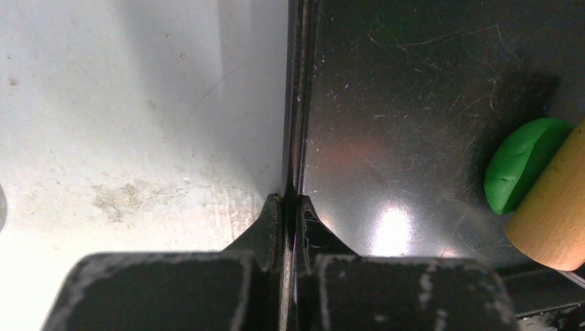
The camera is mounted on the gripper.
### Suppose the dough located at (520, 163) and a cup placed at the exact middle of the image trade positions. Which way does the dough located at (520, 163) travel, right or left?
left

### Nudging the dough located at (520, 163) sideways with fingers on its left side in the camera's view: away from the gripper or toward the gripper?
away from the gripper

